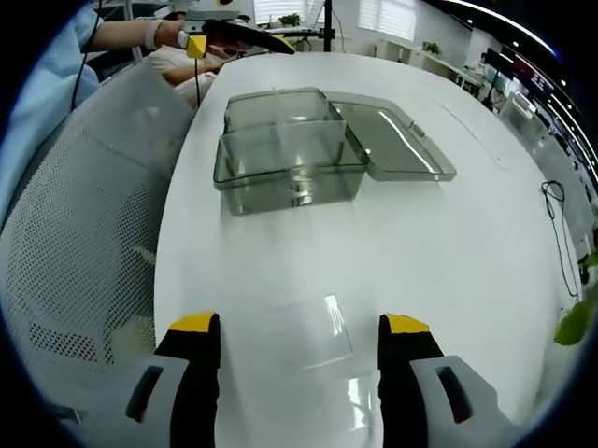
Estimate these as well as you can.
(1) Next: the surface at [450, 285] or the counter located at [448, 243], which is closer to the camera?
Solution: surface at [450, 285]
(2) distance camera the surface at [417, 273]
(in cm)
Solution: 14.0
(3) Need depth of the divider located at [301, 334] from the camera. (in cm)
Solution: 12.1
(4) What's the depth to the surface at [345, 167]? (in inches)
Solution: 5.2
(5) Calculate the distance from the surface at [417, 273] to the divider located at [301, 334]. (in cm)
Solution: 10.4
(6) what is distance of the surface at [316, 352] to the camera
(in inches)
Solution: 4.5
